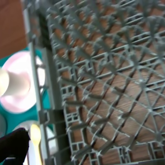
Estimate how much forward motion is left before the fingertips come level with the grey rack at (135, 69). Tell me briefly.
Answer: 253 millimeters more.
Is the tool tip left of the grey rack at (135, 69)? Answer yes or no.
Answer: yes
